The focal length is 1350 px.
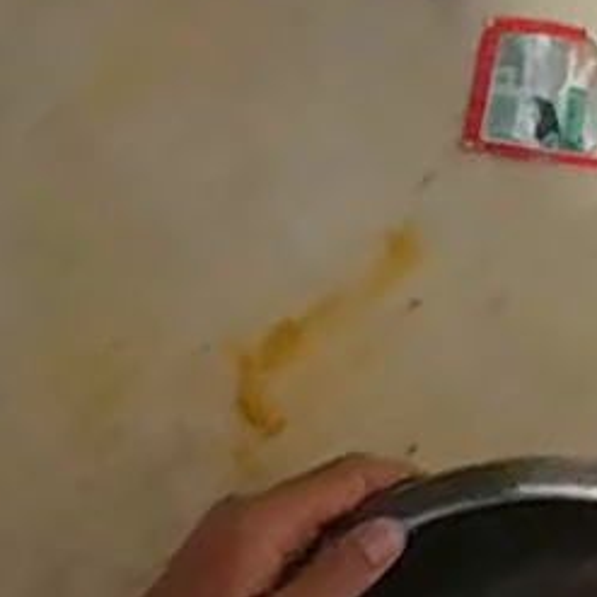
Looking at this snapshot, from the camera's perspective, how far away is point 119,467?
0.678 m

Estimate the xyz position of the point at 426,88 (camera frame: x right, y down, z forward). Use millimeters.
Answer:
(67, -110, 707)

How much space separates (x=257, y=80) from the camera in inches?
28.21

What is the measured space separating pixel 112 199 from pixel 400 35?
173 millimetres

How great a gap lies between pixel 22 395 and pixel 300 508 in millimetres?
248

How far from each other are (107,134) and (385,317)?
0.173 metres

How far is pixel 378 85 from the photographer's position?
70.7cm

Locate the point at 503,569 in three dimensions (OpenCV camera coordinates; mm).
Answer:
(85, 112, 554)

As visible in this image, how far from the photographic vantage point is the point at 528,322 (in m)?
0.677

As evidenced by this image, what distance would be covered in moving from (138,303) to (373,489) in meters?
0.241

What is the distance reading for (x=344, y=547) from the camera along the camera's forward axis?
1.570 feet

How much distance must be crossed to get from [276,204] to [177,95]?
3.10 inches

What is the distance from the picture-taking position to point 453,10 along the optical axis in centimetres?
71.4

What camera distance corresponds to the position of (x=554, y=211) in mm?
690

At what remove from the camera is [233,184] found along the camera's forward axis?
70.2 cm

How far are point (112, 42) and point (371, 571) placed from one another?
0.364 metres

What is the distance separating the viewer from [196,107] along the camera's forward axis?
71.3 centimetres

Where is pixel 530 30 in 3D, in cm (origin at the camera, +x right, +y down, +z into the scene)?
(12.3, -14.3, 71.1)
